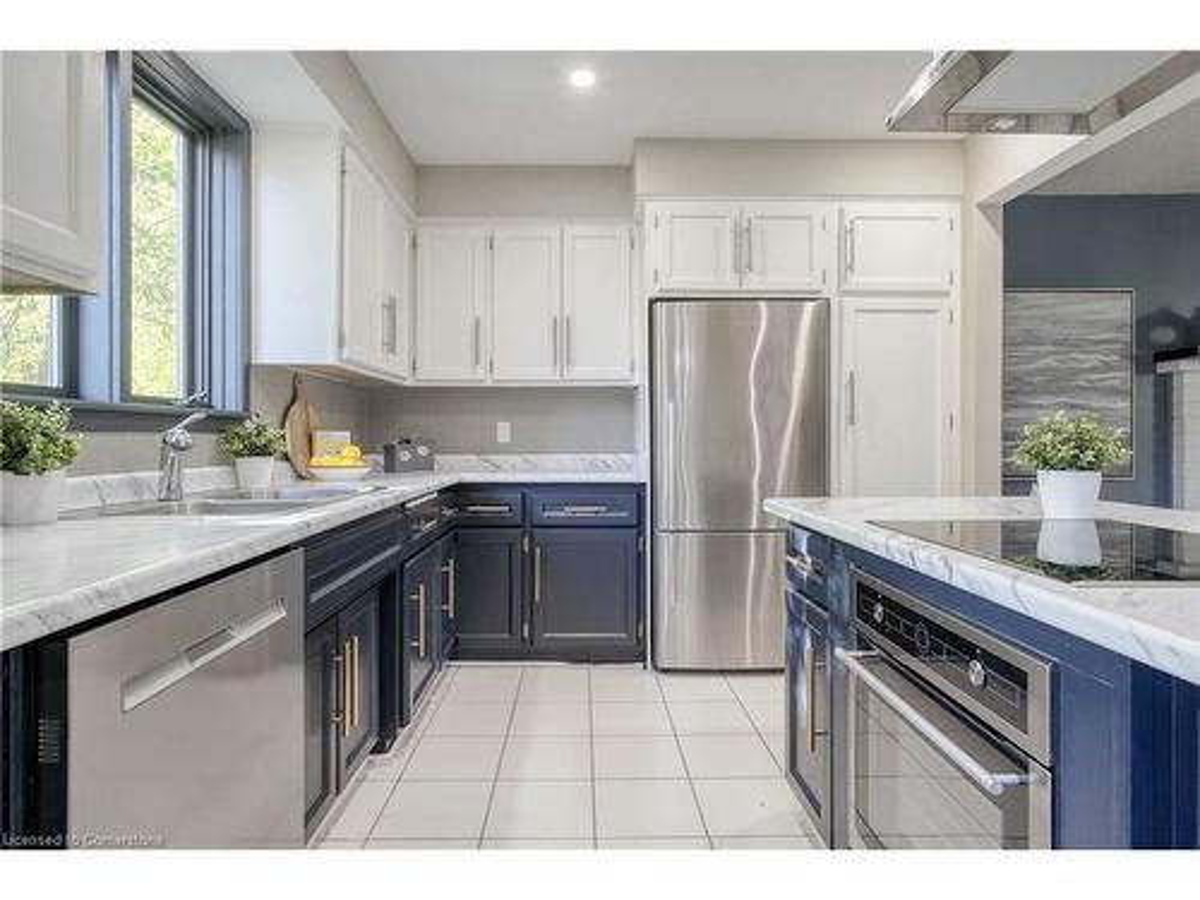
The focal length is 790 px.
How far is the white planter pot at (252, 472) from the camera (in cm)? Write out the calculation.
Edges: (233, 467), (275, 467)
Real size: about 14.7 cm
Apparent size = 275 - 233 = 42 px
Depth = focal length * real size / apparent size = 790 * 14.7 / 42 = 276.5 cm
